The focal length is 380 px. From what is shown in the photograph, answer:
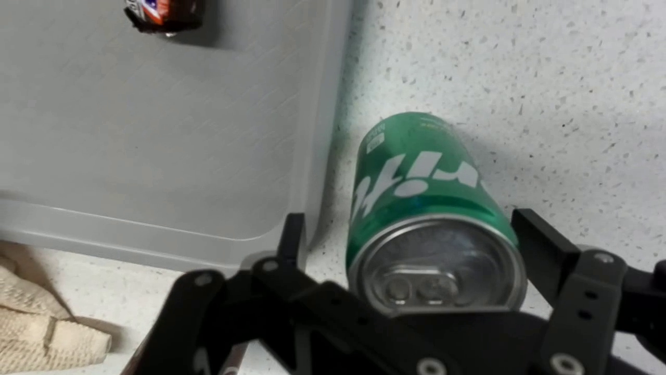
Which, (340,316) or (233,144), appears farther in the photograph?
(233,144)

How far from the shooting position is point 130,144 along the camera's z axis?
0.22 meters

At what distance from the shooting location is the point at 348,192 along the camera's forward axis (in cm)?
22.3

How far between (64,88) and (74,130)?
0.96 inches

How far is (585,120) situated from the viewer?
0.19 metres

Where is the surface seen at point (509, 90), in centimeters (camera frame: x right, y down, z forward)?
(8.6, -4.6, 18.9)

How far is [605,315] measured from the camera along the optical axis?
3.20 inches

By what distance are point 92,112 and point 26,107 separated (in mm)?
39

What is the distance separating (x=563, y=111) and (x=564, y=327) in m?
0.15

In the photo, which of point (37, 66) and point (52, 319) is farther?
point (52, 319)

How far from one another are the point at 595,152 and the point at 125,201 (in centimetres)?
27.2

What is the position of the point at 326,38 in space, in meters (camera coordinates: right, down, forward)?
(-0.005, -0.065, 0.170)

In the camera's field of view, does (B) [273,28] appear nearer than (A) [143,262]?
Yes

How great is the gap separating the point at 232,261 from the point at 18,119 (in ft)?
0.48

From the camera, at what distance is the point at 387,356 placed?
7.1 centimetres

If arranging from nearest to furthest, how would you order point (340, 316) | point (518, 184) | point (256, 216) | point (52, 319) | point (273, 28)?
point (340, 316)
point (273, 28)
point (518, 184)
point (256, 216)
point (52, 319)

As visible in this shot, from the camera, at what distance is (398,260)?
0.13 m

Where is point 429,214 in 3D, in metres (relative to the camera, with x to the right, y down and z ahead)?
(0.028, 0.010, 0.115)

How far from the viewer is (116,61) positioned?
0.20 m

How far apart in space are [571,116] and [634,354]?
174 mm

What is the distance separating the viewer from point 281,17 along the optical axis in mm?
181

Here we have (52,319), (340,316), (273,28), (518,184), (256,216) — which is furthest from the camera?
(52,319)

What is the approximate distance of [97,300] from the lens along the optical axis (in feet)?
0.93
